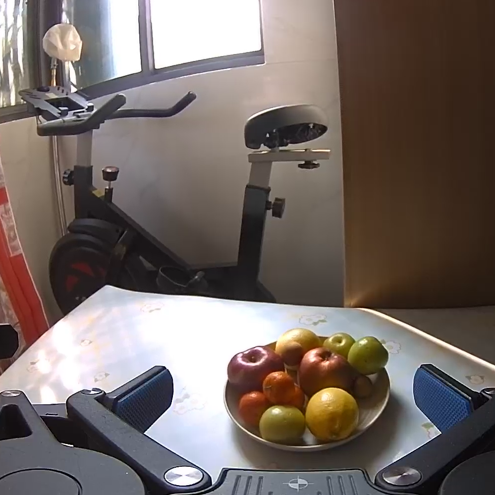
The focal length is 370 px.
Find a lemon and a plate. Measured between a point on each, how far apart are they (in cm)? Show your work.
Lemon: at (331, 412), depth: about 34.3 cm
Plate: at (369, 407), depth: about 40.1 cm
Gap across the image: about 5.3 cm
Depth gap = 40.1 - 34.3 = 5.8 cm
Total distance = sqrt(gap across the image^2 + depth gap^2) = sqrt(5.3^2 + 5.8^2) = 7.9 cm
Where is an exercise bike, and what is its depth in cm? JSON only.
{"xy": [105, 246], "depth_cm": 105.3}
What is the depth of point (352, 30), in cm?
45.0
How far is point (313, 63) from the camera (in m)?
1.00
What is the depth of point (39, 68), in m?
1.14
